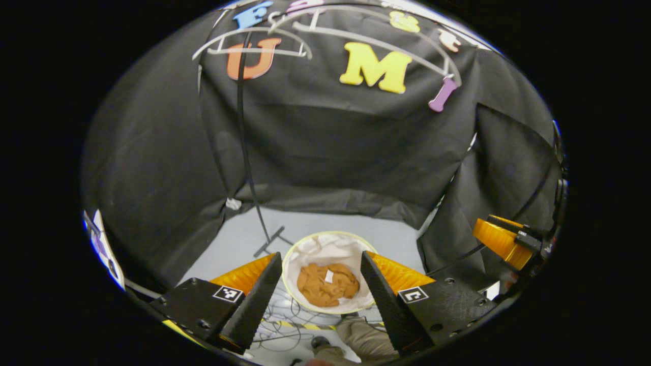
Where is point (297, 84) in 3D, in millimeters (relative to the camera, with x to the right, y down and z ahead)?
(-129, -546, 615)

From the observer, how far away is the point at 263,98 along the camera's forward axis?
0.662 m

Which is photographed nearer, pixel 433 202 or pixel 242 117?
pixel 242 117

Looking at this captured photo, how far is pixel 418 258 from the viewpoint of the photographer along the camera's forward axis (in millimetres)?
1015

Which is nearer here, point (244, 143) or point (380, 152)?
point (244, 143)

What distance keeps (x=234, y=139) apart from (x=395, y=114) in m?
0.912

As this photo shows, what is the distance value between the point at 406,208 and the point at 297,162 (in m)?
0.882

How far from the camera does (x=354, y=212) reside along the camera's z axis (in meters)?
1.270

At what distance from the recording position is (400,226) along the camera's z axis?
4.089ft

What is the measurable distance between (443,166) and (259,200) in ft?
4.354

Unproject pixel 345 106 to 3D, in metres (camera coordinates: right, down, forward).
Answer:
(0.096, -0.437, 0.693)

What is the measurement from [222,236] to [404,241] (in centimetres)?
143.7

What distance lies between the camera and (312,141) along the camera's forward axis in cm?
83.7

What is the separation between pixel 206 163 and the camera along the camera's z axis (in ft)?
2.630

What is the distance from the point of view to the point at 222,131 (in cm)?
77.2

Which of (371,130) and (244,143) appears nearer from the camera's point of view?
(244,143)

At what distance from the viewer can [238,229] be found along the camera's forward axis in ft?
3.536
